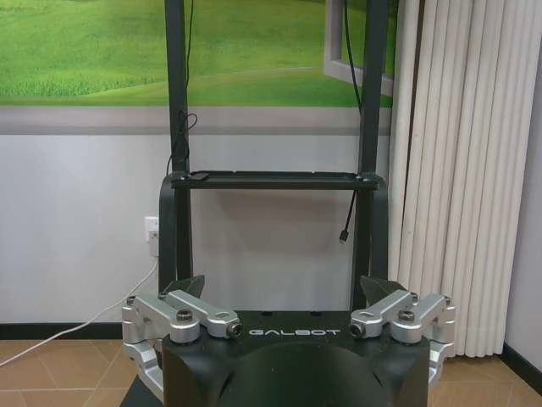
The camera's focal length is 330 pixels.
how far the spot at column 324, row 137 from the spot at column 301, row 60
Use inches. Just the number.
9.3
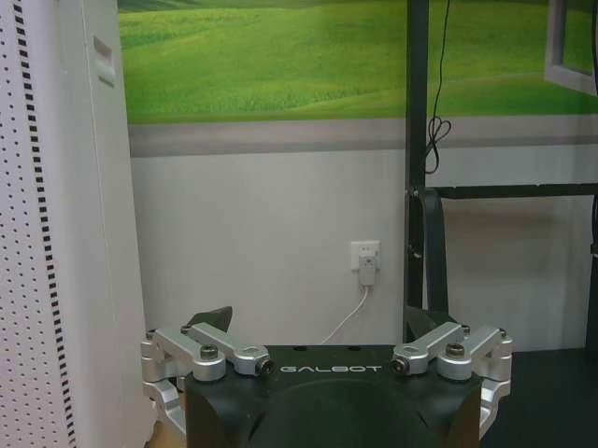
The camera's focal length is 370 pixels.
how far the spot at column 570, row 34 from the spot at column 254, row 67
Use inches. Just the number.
34.2
